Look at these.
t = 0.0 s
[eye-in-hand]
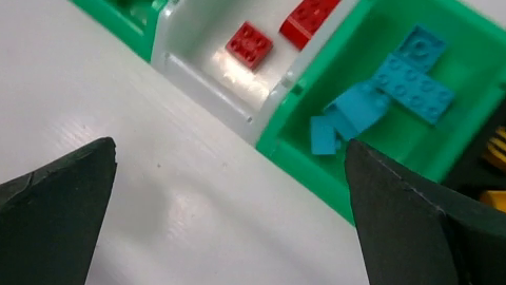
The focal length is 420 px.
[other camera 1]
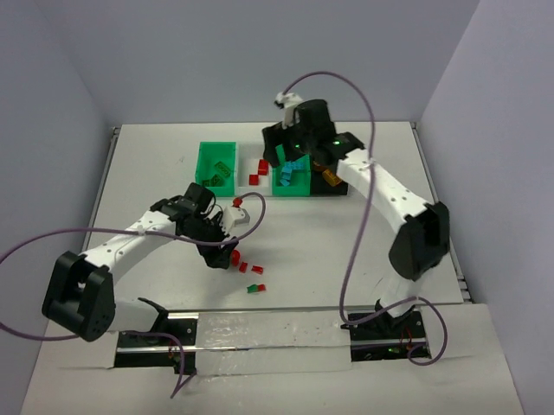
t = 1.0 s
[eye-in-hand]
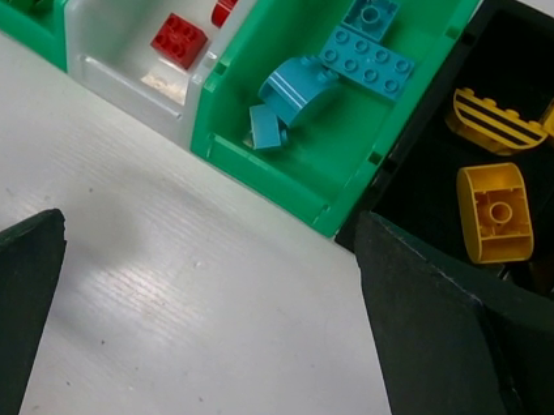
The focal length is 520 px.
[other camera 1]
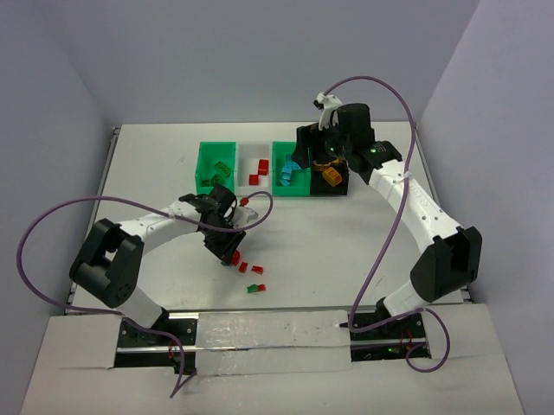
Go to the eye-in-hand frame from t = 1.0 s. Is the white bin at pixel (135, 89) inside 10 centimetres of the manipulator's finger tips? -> No.
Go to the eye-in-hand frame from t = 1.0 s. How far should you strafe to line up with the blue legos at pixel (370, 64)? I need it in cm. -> Right 10.7 centimetres.
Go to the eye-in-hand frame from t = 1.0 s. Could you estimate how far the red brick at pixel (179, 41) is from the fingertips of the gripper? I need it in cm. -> 28.0 centimetres.
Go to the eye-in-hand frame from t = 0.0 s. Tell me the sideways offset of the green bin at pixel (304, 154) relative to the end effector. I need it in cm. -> Right 5.4 centimetres.
